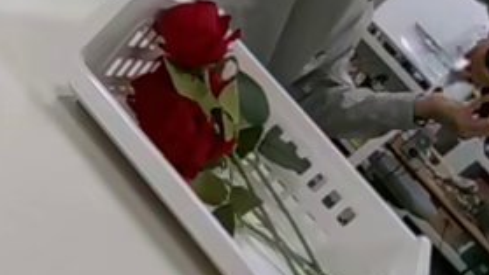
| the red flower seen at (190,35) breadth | 6.8 cm. |
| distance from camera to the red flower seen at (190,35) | 65.6 cm. |
